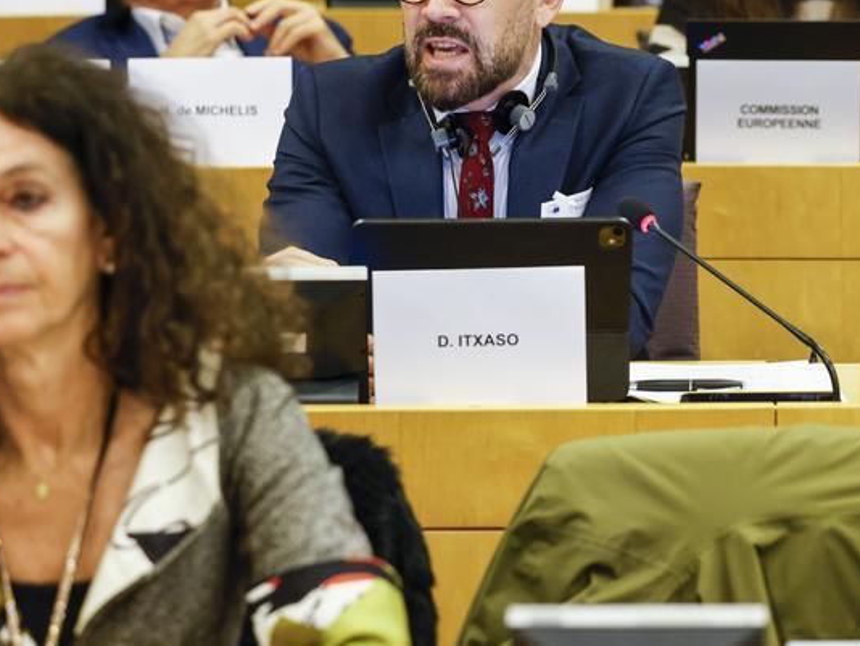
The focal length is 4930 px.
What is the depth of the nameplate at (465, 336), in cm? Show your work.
Edge pixels: (370, 341), (587, 336)
True size across the line of sight: about 25.5 cm
Size in pixels = sqrt((587 - 370)^2 + (341 - 336)^2) = 217 px
Distance = focal length * true size / size in pixels = 4930 * 25.5 / 217 = 579.3 cm
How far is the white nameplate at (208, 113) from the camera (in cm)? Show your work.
Edge pixels: (125, 73), (293, 73)
True size across the line of sight: about 28.6 cm
Size in pixels = 293 - 125 = 168 px
Distance = focal length * true size / size in pixels = 4930 * 28.6 / 168 = 839.3 cm
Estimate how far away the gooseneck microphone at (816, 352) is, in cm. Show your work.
Edge pixels: (624, 214), (840, 387)
True size across the line of sight: about 33.4 cm
Size in pixels = sqrt((840 - 624)^2 + (387 - 214)^2) = 277 px
Distance = focal length * true size / size in pixels = 4930 * 33.4 / 277 = 594.4 cm
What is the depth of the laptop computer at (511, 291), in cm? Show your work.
Edge pixels: (370, 313), (632, 313)
True size across the line of sight: about 30.4 cm
Size in pixels = 632 - 370 = 262 px
Distance = focal length * true size / size in pixels = 4930 * 30.4 / 262 = 572.0 cm
